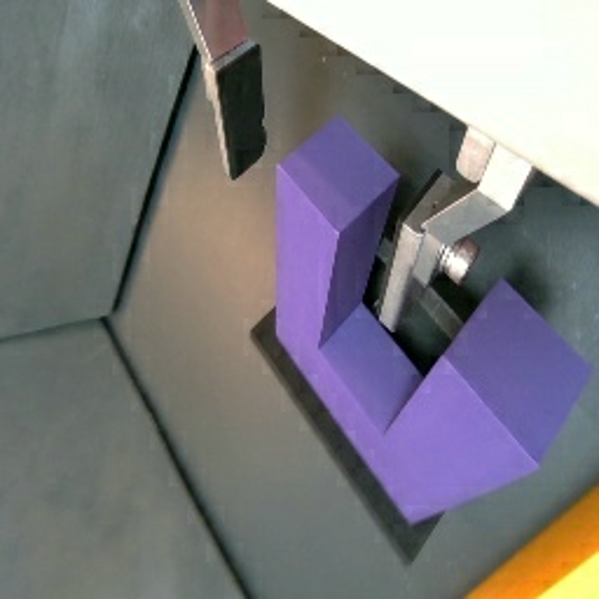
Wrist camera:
Estimate how far from the lens the surface at (x=15, y=139) is. Report lengths in centimetres.
I'd say 27.4 cm.
Figure out whether the surface at (x=555, y=466) or the surface at (x=263, y=459) is nearer the camera.
The surface at (x=555, y=466), it seems.
What's the 3D distance the surface at (x=160, y=473) to the surface at (x=36, y=174)? Report lengths in centimetres.
roughly 20.7 cm
When you look at this picture and think about how far things are from the camera, which would you say is nearer, the surface at (x=36, y=174) or the surface at (x=586, y=267)?
It's the surface at (x=586, y=267).
How far is the surface at (x=586, y=267) away from the surface at (x=263, y=459)? Report lengths in centimetres.
About 20.7 cm.
How far away does the surface at (x=443, y=347) sit from the point where this was shot? Report lengths in centimetres.
Approximately 18.3 cm.
Now find how far the surface at (x=443, y=347) is from the surface at (x=555, y=466). Report lengths in centimetres.
I'd say 6.2 cm.
Looking at this photo, what's the depth of the surface at (x=160, y=473)? Report lengths in centimetres.
The surface at (x=160, y=473) sits about 30.8 cm away.
